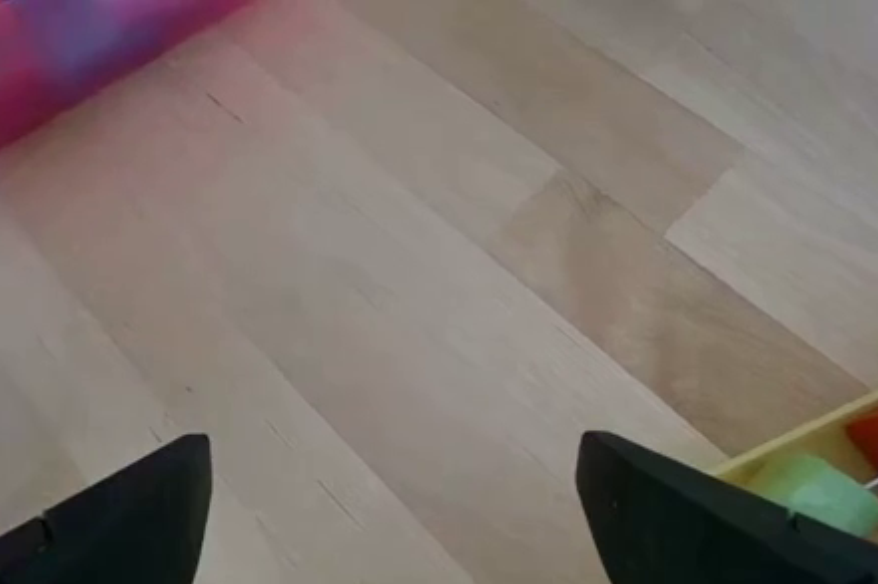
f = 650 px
**Question:** Say how far the tool tip is from the yellow tray at x=817, y=437. (in cm)
**Answer:** 17.6 cm, roughly.

